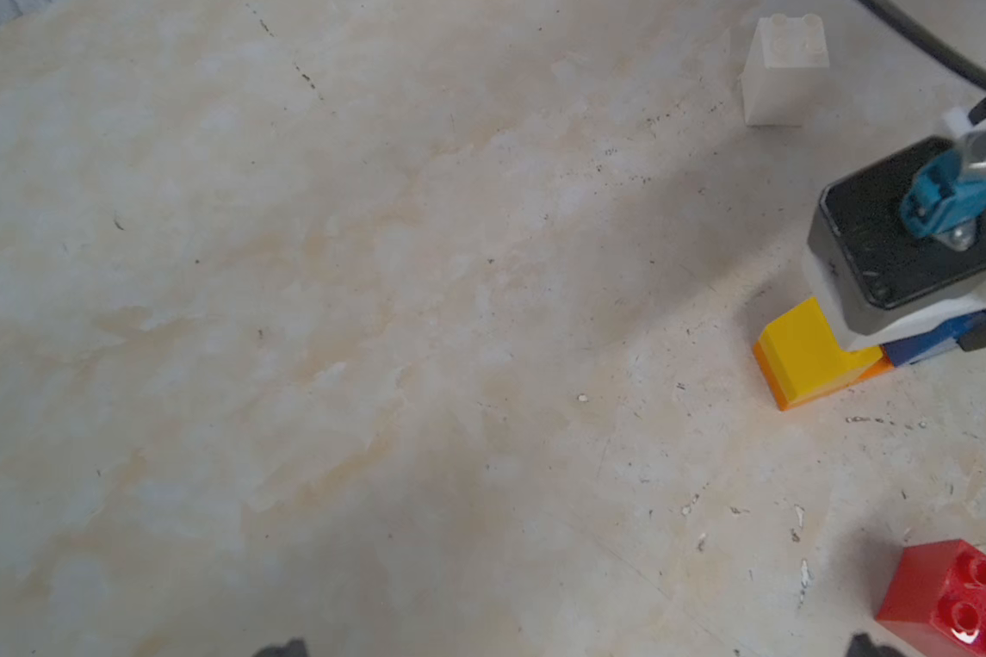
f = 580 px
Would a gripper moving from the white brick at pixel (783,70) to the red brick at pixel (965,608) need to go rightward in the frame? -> yes
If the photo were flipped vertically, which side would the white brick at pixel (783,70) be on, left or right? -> right
